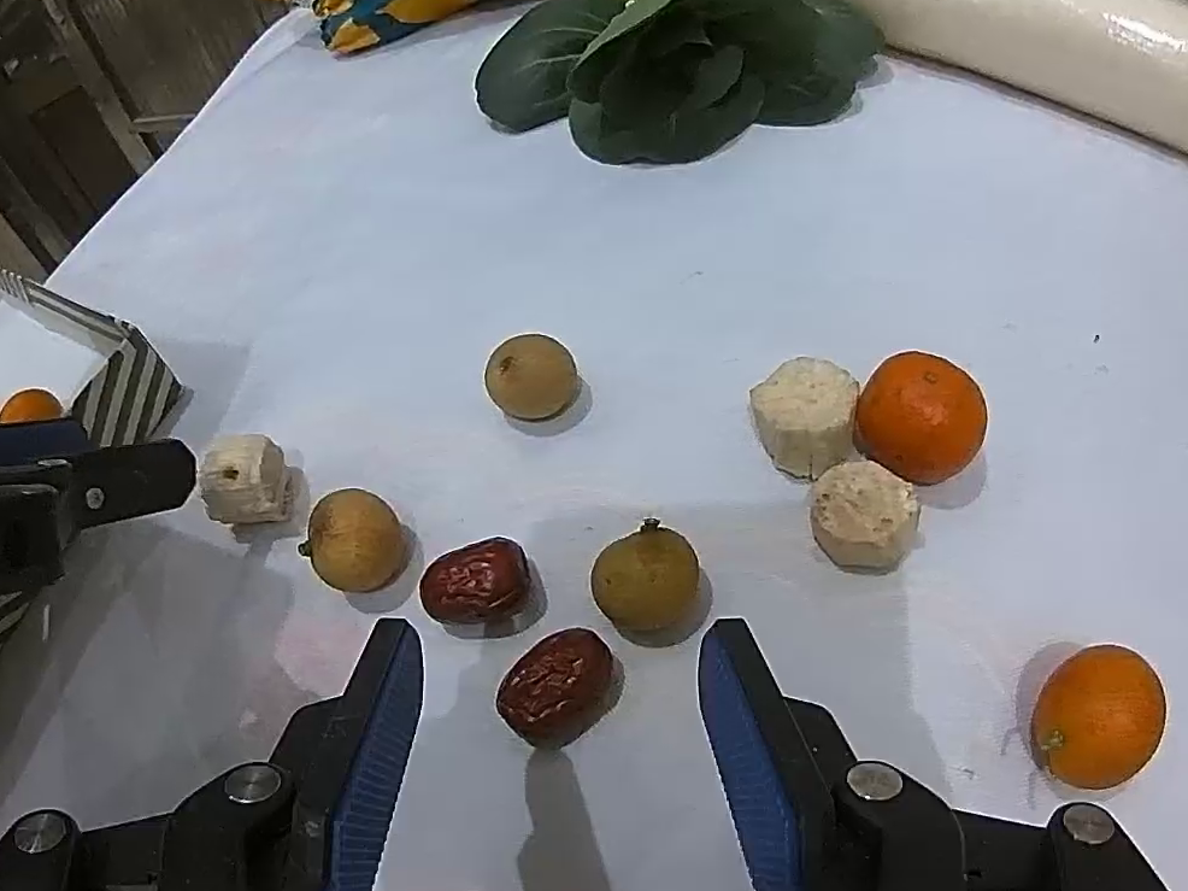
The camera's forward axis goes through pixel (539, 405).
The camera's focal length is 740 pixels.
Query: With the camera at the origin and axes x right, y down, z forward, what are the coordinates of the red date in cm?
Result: 0.2, 5.1, 15.9
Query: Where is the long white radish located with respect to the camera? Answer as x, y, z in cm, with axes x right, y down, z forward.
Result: 22.2, -17.0, 22.0
